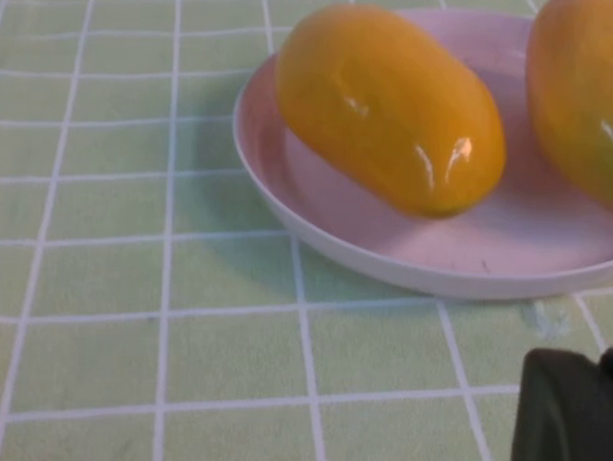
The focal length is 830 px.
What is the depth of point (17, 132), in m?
0.375
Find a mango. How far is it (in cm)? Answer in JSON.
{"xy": [399, 114], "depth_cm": 29.4}
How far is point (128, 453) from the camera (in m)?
0.251
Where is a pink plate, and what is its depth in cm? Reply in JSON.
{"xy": [536, 238], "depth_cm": 31.6}
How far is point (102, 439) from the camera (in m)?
0.254
